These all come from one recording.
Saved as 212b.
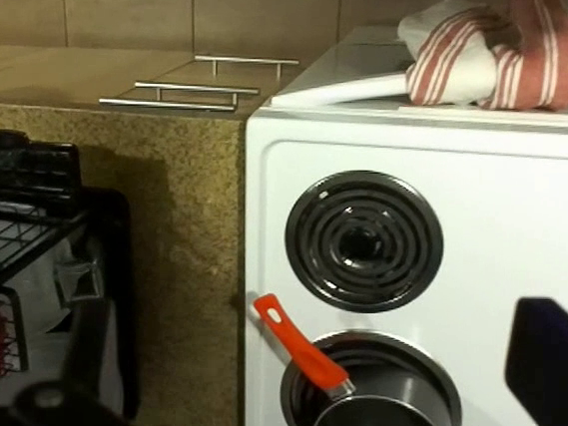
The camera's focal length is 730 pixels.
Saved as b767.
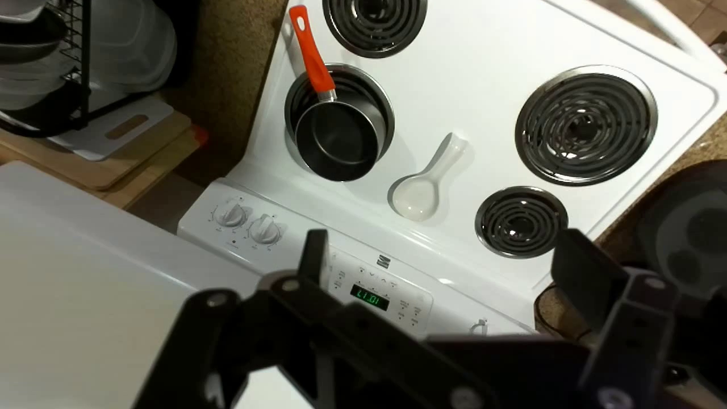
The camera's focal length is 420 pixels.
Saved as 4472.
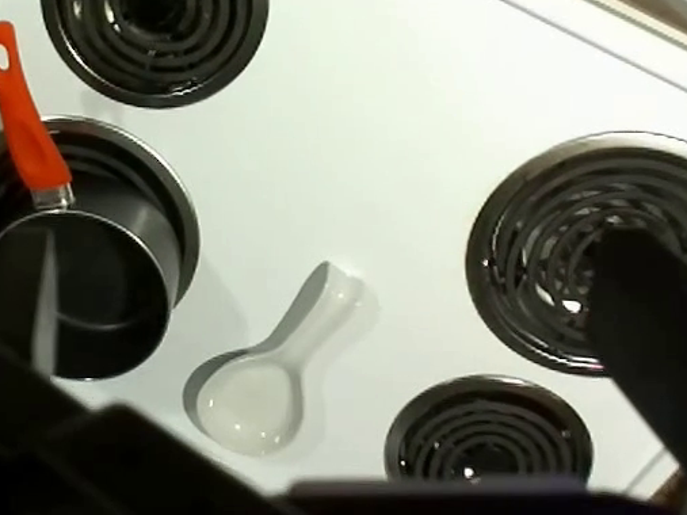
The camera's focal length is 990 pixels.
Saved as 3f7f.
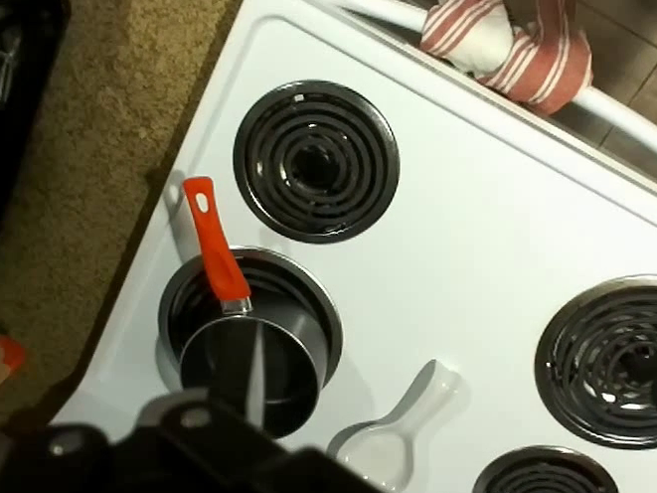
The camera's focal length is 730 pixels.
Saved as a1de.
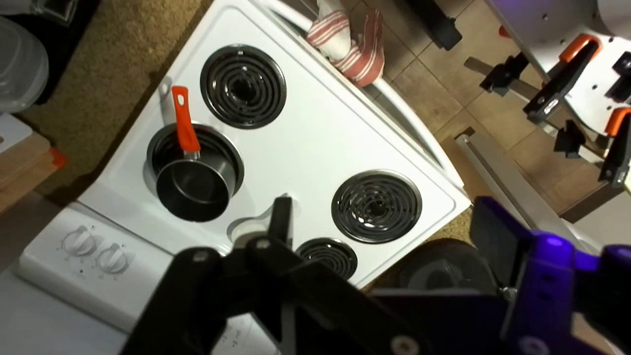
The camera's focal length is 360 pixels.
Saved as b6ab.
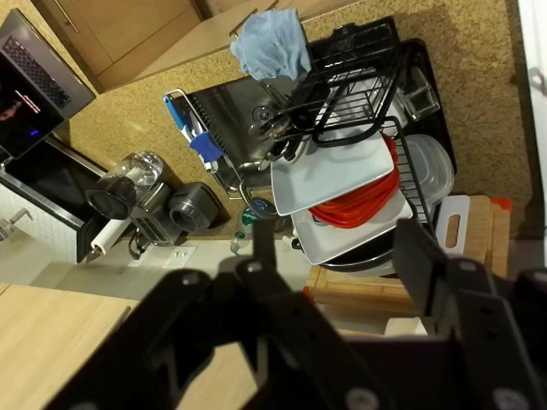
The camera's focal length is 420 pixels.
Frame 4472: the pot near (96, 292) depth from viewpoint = 90 centimeters
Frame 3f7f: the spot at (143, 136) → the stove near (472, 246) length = 41 centimeters
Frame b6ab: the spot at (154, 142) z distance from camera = 150 centimeters
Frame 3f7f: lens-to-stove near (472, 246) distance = 83 centimeters
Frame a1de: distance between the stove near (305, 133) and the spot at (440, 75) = 107 centimeters
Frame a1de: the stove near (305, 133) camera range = 84 centimeters
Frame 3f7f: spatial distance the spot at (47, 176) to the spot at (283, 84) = 34 centimeters
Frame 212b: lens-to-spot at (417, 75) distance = 89 centimeters
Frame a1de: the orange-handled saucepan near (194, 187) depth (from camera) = 90 centimeters
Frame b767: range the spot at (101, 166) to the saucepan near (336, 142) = 42 centimeters
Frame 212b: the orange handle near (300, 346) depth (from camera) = 86 centimeters
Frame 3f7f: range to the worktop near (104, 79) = 85 centimeters
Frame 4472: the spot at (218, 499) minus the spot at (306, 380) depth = -88 centimeters
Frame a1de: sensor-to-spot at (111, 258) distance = 77 centimeters
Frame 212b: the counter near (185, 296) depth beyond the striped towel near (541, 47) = 17 centimeters
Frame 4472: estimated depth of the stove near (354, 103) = 83 centimeters
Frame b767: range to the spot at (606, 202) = 83 centimeters
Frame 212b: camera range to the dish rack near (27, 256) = 78 centimeters
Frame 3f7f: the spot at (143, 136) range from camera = 87 centimeters
